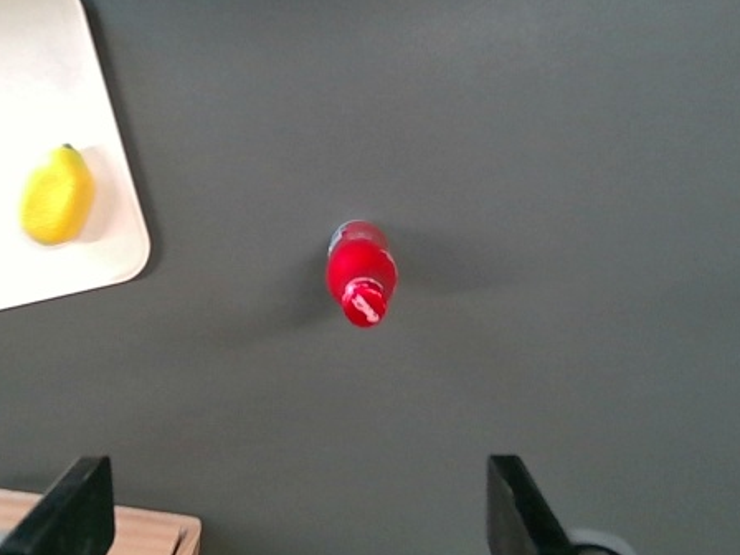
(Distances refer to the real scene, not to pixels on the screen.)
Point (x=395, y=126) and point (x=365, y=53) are 0.067 metres apart.
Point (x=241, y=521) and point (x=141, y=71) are 0.434 metres apart.
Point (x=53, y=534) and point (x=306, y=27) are 0.488 metres apart.
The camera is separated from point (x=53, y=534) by 0.112 metres.
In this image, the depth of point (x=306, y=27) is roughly 0.527 metres.
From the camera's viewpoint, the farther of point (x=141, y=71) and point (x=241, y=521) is point (x=241, y=521).
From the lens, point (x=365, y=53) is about 0.535 metres away.
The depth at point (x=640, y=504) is 0.651 metres.
